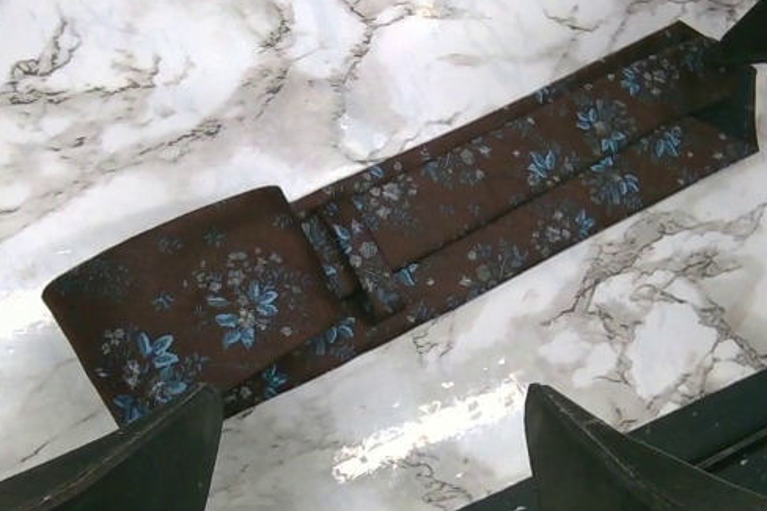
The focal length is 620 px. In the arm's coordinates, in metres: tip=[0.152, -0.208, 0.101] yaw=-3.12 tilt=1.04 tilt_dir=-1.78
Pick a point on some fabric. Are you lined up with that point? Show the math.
Fabric: pixel (256, 293)
Where the gripper would land if lowered vertically: (293, 402)
Gap right in the picture ≈ -0.021 m
Gap up in the picture ≈ 0.032 m
Picture right, in the arm's axes = (cos(yaw), sin(yaw)) = (cos(-3.12), sin(-3.12)) = (-1.000, -0.022)
Picture up, in the arm's axes = (-sin(yaw), cos(yaw)) = (0.022, -1.000)
Move = gap right × picture right + gap up × picture up = -0.021 × (-1.000, -0.022) + 0.032 × (0.022, -1.000) = (0.022, -0.032) m
New position = tip + move = (0.152, -0.208) + (0.022, -0.032) = (0.174, -0.240) m
Distance to move = √(0.022² + (-0.032)²) = 0.039 m
Lined up (within 0.02 m)? 0.039 ≥ 0.02, so no
